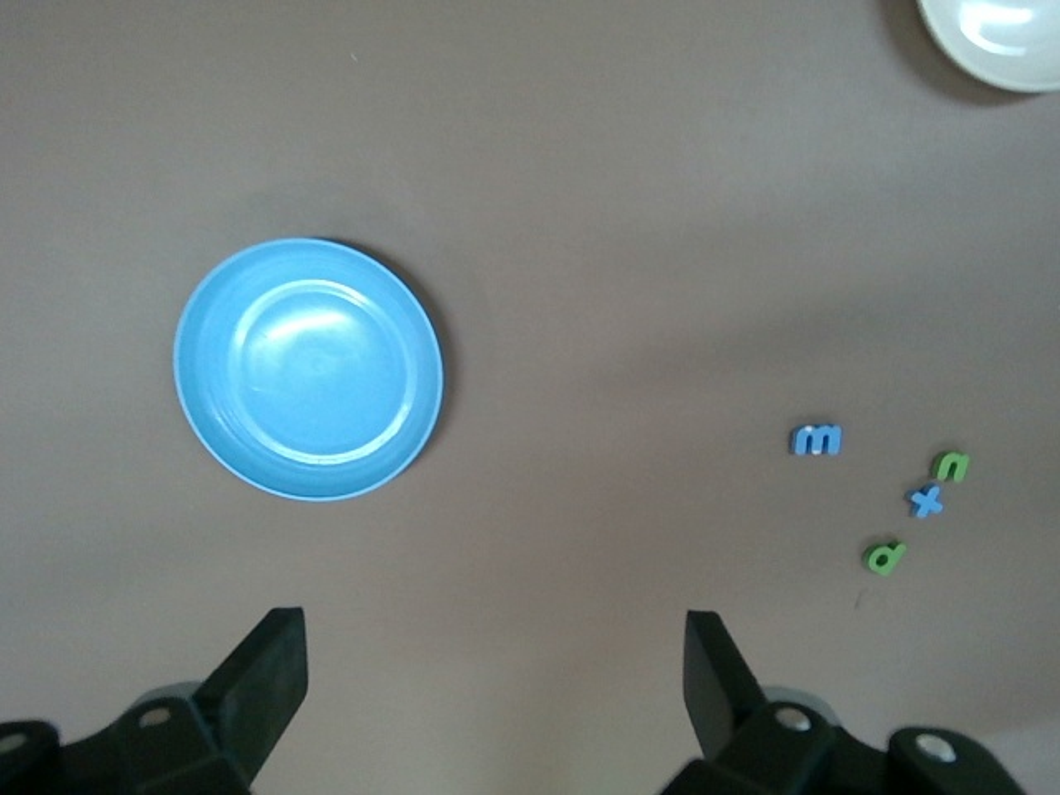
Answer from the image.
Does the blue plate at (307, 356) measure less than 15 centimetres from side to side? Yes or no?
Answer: no
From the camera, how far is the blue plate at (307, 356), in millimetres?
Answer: about 497 millimetres
